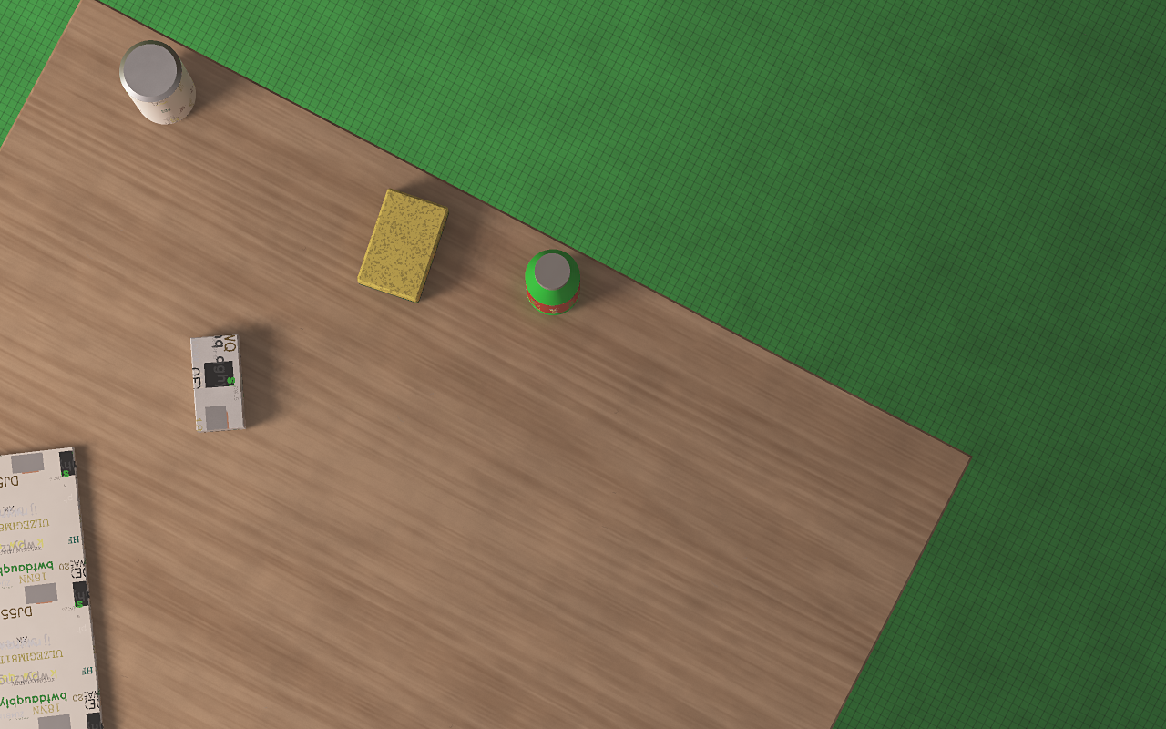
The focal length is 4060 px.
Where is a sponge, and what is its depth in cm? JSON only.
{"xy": [403, 245], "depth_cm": 351.9}
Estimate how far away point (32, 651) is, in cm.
350.2
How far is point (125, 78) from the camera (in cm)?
342.1
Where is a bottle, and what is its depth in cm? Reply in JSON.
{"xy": [553, 282], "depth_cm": 340.3}
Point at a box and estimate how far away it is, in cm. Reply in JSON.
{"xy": [218, 383], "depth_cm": 351.2}
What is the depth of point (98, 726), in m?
3.497
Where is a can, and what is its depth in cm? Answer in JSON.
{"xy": [158, 82], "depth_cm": 342.1}
